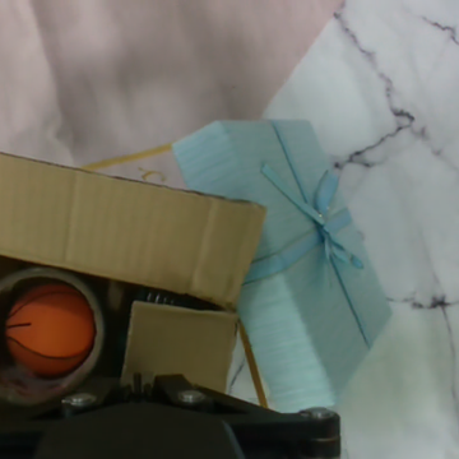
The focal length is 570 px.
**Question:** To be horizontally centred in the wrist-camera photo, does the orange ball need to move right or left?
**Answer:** right

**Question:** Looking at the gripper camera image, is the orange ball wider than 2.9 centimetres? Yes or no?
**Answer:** yes

